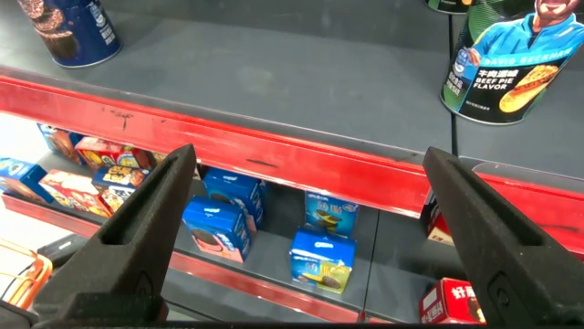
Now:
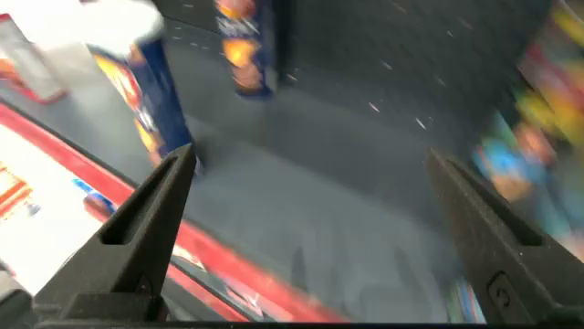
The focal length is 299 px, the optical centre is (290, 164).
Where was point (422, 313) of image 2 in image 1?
[411, 110]
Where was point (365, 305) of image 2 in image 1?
[342, 117]
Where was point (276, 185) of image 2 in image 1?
[211, 46]
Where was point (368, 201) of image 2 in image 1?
[322, 39]
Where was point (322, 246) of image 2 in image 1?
[277, 81]
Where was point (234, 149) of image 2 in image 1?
[155, 28]
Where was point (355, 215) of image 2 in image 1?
[310, 52]
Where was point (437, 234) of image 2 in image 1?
[407, 49]
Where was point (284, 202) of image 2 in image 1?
[223, 56]
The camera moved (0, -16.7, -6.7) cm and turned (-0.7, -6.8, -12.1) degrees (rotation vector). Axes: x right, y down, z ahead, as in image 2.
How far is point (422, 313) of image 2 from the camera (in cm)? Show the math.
Same point in image 1: (411, 110)
Lens distortion: small
Without the rotation = (411, 110) rotated by (0.7, 6.8, 12.1) degrees = (464, 135)
Disparity in y = 135 − 313 = -178 px
Pixels from centre = 135 − 164 = -29 px
Depth = (focal length × move down − pixels from centre × move ahead) ÷ disparity = (299 × (-16.7) − (-29) × (-6.7)) ÷ (-178) = (-4993.3 − 194.3) ÷ (-178) = -5187.6 ÷ (-178) = 29.1 cm
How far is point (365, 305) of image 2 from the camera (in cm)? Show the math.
Same point in image 1: (342, 117)
Lens distortion: small
Without the rotation = (342, 117) rotated by (0.7, 6.8, 12.1) degrees = (389, 128)
Disparity in y = 128 − 305 = -177 px
Pixels from centre = 128 − 164 = -36 px
Depth = (focal length × move down − pixels from centre × move ahead) ÷ disparity = (299 × (-16.7) − (-36) × (-6.7)) ÷ (-177) = (-4993.3 − 241.2) ÷ (-177) = -5234.5 ÷ (-177) = 29.6 cm
